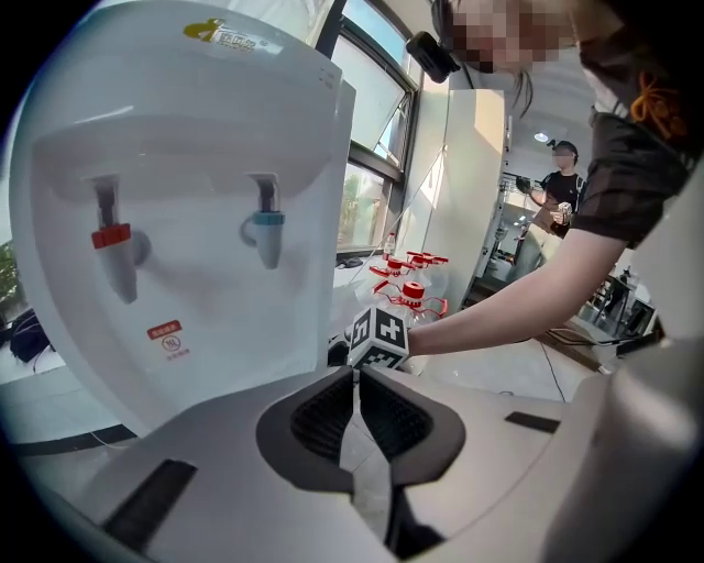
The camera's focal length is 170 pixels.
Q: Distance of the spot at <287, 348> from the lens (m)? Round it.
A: About 0.22 metres from the camera.
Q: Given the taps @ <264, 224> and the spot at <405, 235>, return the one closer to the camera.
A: The taps @ <264, 224>.
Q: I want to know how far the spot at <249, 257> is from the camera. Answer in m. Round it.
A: I'd estimate 0.14 metres.
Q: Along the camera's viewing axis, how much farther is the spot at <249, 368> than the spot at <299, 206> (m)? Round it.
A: The spot at <249, 368> is 0.03 metres farther back.
